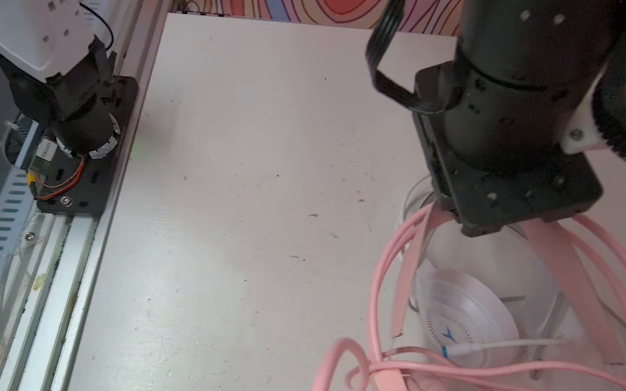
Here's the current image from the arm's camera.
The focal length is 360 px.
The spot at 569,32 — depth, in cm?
12.7

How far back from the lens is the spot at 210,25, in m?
0.596

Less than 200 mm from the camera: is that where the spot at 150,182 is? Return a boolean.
False

